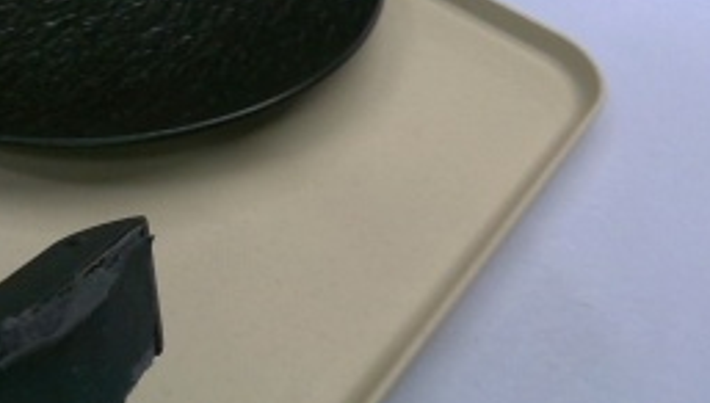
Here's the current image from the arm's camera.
**Question:** How far from the camera would you say pixel (542, 23) is?
**Answer:** 0.26 m.

**Question:** From the camera's point of view, which is nearer: pixel (393, 200) or pixel (415, 324)?
**Answer:** Pixel (415, 324).

**Question:** Check which of pixel (9, 114) and pixel (617, 31) is farther from the camera.
**Answer:** Pixel (617, 31).

**Question:** Give me the direct distance from pixel (415, 324) to pixel (393, 200).
**Answer:** 0.05 m.

**Question:** Could you estimate how far pixel (537, 189) is from the camera?
**Answer:** 0.20 m.

**Question:** the depth at pixel (233, 84)?
**Answer:** 0.21 m.

